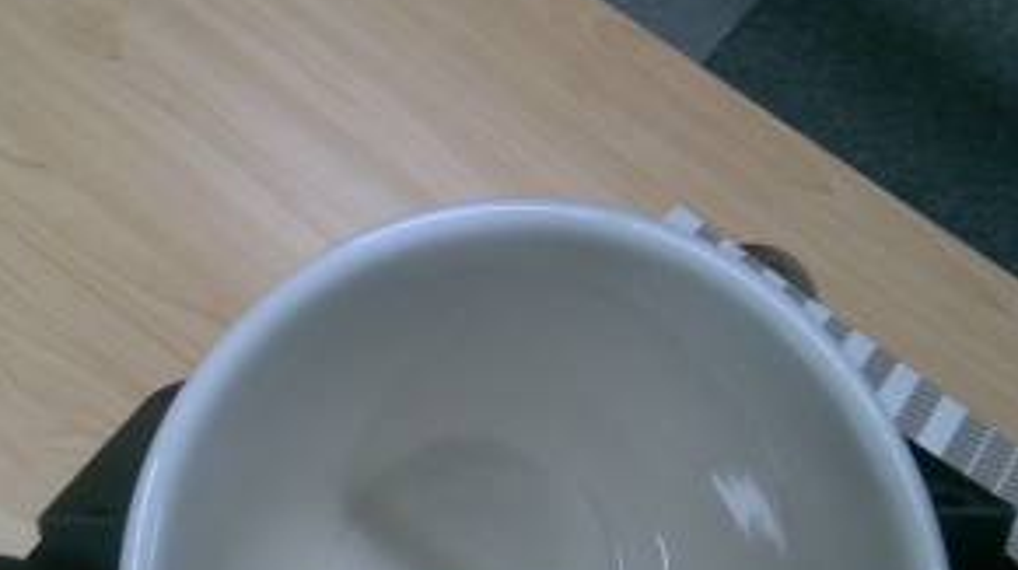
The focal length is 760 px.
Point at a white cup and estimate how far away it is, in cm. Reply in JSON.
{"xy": [533, 547], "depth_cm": 9.9}
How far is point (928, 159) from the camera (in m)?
1.143
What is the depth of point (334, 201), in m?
0.334
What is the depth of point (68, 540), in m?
0.072
